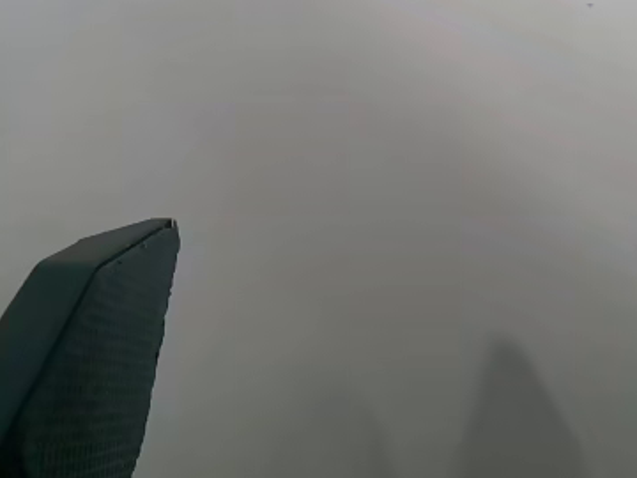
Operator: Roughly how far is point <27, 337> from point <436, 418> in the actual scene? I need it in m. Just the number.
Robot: 0.07
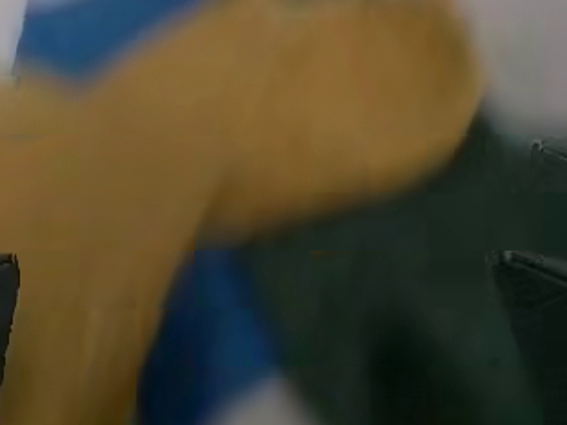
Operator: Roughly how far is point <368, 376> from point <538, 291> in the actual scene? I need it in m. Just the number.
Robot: 0.05
